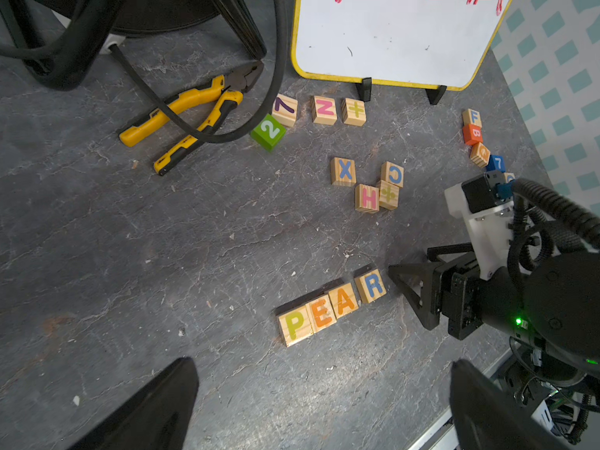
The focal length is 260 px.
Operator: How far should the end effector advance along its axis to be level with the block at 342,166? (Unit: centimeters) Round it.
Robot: 27 cm.
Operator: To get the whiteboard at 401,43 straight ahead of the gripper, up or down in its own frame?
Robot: Up.
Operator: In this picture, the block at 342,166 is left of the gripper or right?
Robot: Right.
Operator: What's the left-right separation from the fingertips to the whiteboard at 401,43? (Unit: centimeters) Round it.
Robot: Right: 11 cm.
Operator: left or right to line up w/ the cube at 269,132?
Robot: Left.
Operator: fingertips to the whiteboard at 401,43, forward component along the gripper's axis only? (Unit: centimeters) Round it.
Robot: 36 cm.
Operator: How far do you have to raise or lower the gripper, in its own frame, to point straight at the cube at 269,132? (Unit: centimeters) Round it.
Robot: Up: 4 cm.
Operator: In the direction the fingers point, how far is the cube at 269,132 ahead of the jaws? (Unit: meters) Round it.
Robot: 0.25 m.
